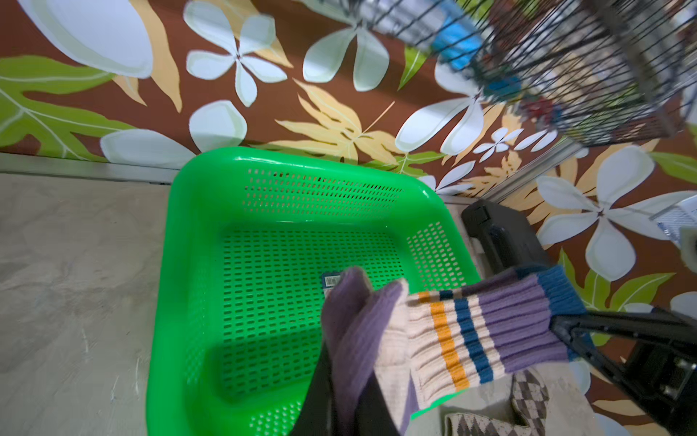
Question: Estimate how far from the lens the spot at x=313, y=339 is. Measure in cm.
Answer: 29.0 cm

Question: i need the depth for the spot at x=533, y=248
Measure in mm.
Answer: 562 mm

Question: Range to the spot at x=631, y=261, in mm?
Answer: 500 mm

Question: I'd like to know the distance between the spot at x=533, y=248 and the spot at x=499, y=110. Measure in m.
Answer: 0.324 m

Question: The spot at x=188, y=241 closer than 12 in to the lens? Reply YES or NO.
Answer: YES

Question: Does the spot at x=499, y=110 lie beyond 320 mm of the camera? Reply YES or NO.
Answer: YES

